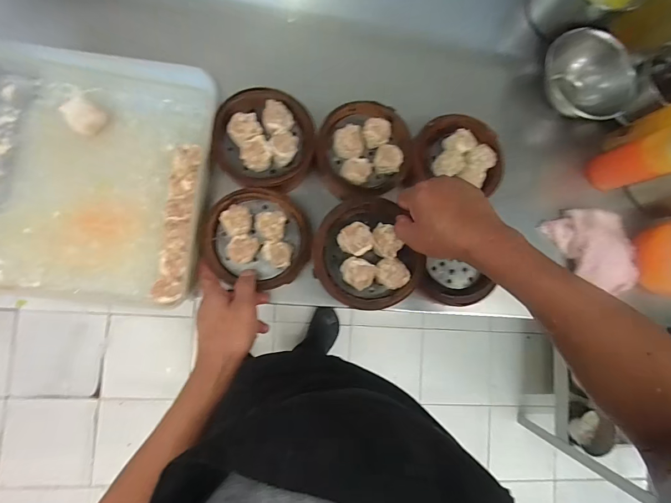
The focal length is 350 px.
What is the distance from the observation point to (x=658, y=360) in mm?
284

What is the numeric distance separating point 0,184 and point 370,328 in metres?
1.183

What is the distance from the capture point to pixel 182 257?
17.93 inches

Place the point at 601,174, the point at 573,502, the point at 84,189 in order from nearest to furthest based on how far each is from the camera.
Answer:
1. the point at 84,189
2. the point at 601,174
3. the point at 573,502

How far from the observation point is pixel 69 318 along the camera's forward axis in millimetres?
1274

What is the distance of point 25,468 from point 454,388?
1595 mm

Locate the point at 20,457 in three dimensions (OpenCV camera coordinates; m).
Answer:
(-1.086, 0.710, 1.201)

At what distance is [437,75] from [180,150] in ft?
1.730

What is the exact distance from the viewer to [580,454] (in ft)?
3.888

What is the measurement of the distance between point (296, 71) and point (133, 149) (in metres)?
0.379

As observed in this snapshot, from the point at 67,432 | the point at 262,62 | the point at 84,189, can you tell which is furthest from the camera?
the point at 67,432

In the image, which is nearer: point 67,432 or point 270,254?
point 270,254

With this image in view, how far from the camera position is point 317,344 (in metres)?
1.295

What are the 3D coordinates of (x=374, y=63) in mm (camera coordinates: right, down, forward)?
(81, -393, 728)

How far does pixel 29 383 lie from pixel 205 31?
1333 mm

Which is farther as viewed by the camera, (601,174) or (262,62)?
(262,62)

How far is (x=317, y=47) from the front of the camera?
0.704 metres

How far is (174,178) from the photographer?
0.457m

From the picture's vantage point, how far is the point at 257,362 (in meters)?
0.782

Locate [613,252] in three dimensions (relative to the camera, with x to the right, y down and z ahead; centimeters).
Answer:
(46.9, 0.1, 58.8)

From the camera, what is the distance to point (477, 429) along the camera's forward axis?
1.460 m

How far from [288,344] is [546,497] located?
124.9 cm
